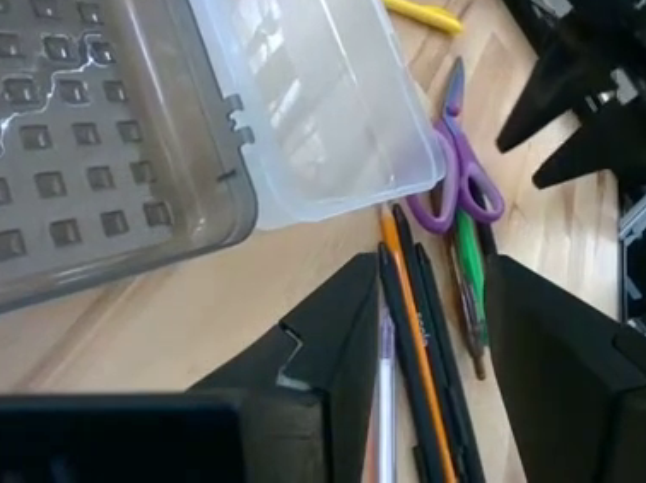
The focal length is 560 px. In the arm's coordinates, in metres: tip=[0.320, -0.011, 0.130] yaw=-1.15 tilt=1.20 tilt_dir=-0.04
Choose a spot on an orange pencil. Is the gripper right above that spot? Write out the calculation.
Orange pencil: at (390, 236)
Going straight down, the gripper lands at: (116, 397)
Error right in the picture ~ 0.123 m
Error up in the picture ~ 0.113 m
Picture right, in the arm's axes = (cos(yaw), sin(yaw)) = (cos(-1.15), sin(-1.15)) = (0.408, -0.913)
Picture up, in the arm's axes = (-sin(yaw), cos(yaw)) = (0.913, 0.408)
Move = error right * picture right + error up * picture up = 0.123 * (0.408, -0.913) + 0.113 * (0.913, 0.408) = (0.153, -0.066) m
Target = tip + move = (0.320, -0.011) + (0.153, -0.066) = (0.473, -0.077) m
Distance to move = sqrt(0.153**2 + (-0.066)**2) = 0.167 m
Lined up (within 0.02 m)? 0.167 >= 0.02, so no
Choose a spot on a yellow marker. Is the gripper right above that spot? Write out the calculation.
Yellow marker: at (429, 14)
Going straight down, the gripper lands at: (116, 397)
Error right in the picture ~ 0.147 m
Error up in the picture ~ 0.320 m
Picture right, in the arm's axes = (cos(yaw), sin(yaw)) = (cos(-1.15), sin(-1.15)) = (0.408, -0.913)
Picture up, in the arm's axes = (-sin(yaw), cos(yaw)) = (0.913, 0.408)
Move = error right * picture right + error up * picture up = 0.147 * (0.408, -0.913) + 0.320 * (0.913, 0.408) = (0.352, -0.004) m
Target = tip + move = (0.320, -0.011) + (0.352, -0.004) = (0.672, -0.015) m
Distance to move = sqrt(0.352**2 + (-0.004)**2) = 0.352 m
Lined up (within 0.02 m)? 0.352 >= 0.02, so no
